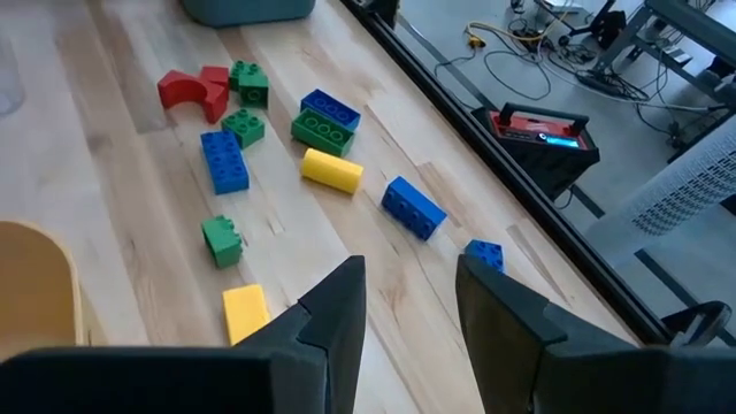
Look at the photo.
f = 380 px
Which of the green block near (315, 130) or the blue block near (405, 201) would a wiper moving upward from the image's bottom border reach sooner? the blue block
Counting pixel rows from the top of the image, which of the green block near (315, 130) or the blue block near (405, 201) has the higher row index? the blue block
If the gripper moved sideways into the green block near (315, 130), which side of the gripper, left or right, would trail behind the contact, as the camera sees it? right
